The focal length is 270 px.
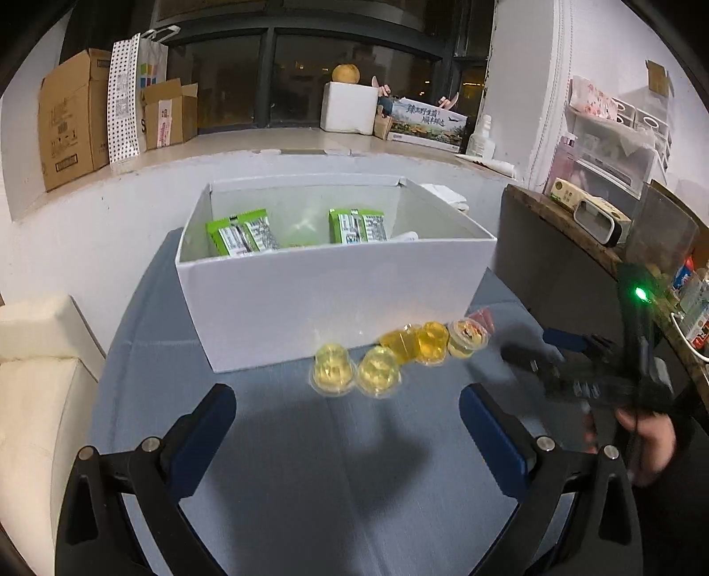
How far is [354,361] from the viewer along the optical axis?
25.9cm

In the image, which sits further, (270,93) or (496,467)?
(270,93)

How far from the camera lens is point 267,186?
319mm

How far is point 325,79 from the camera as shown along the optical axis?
29.50 inches

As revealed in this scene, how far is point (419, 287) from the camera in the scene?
241mm

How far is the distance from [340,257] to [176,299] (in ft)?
0.768

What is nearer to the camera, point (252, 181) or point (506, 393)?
point (506, 393)

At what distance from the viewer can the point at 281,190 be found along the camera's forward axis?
330mm

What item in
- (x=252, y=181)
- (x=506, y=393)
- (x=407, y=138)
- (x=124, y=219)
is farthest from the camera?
(x=407, y=138)

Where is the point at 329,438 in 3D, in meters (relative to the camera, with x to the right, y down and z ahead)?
(-0.016, 0.105, 0.198)

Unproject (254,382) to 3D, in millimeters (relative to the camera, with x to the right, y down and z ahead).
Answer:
(-85, 68, 227)

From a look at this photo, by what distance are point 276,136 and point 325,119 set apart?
0.736 feet

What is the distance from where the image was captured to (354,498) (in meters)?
0.162

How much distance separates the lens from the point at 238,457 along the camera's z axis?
17.3 cm

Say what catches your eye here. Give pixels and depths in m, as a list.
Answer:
- white box (333, 305): 0.218 m
- blue desk (310, 488): 0.165 m

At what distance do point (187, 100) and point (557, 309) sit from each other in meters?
1.676

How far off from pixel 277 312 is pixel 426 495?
18.4 cm

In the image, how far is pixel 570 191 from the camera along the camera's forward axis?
0.538 meters
